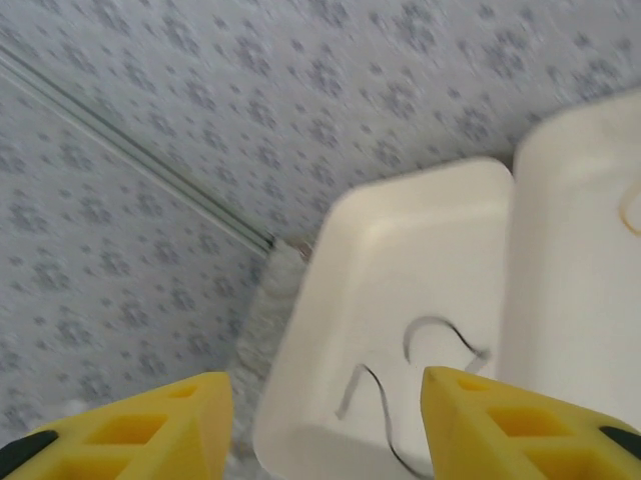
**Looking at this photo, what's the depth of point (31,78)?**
551 mm.

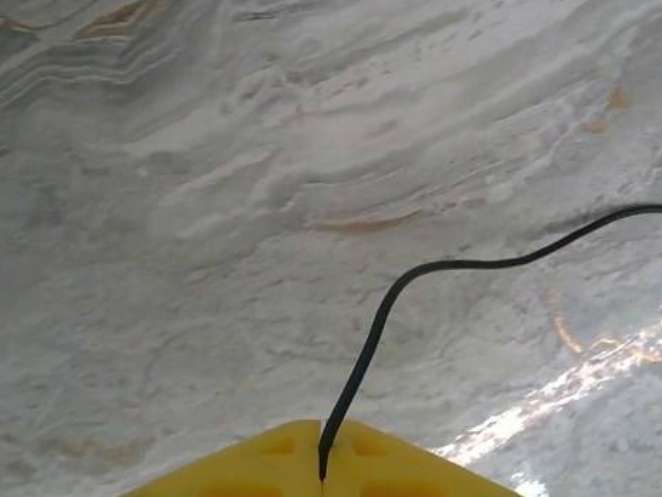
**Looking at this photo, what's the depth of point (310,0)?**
133 mm.

